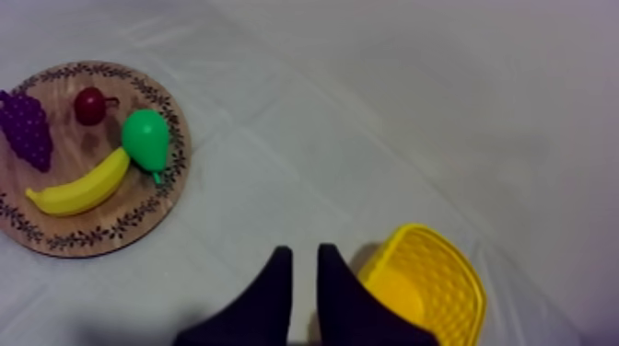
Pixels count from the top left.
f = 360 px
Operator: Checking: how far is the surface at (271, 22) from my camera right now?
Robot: about 67.1 cm
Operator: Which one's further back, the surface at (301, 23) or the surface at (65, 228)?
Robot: the surface at (301, 23)
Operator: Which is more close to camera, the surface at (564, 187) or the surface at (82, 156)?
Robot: the surface at (82, 156)
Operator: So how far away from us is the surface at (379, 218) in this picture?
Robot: about 58.3 cm
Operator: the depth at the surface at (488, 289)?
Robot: about 62.3 cm
